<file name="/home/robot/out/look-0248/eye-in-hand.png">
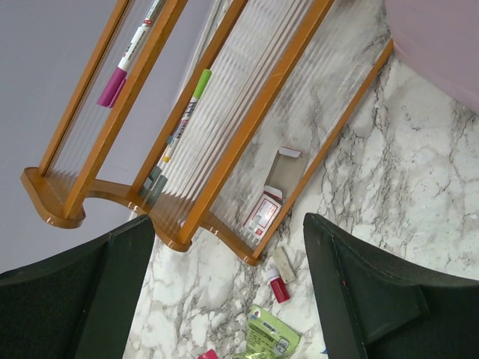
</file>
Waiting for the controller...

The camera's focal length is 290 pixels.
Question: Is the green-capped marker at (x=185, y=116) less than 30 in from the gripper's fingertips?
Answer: Yes

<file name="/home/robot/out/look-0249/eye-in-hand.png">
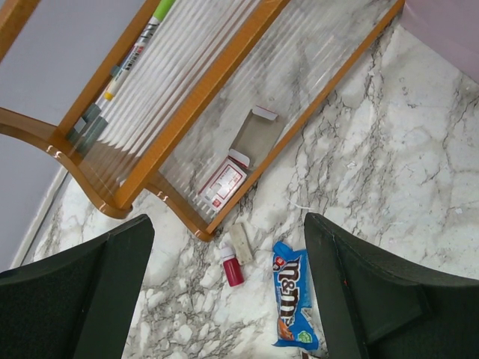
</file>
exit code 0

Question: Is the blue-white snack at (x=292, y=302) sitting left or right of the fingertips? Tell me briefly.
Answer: right

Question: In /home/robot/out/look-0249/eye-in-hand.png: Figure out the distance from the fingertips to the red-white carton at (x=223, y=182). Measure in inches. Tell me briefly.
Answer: 10.0 in away.

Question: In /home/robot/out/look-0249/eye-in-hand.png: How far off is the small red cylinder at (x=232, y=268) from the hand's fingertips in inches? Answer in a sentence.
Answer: It's 10.0 in.

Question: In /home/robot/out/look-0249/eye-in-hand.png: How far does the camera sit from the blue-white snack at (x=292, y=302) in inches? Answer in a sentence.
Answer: The depth is 13.0 in.

